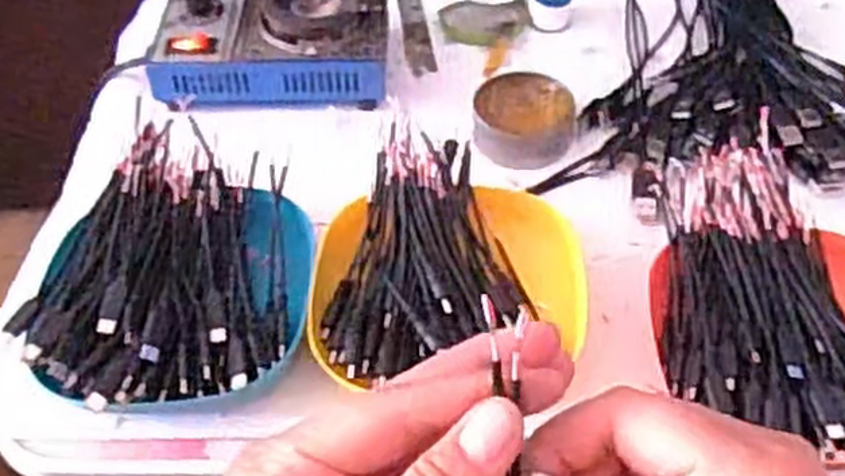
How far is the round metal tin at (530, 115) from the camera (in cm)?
61.4
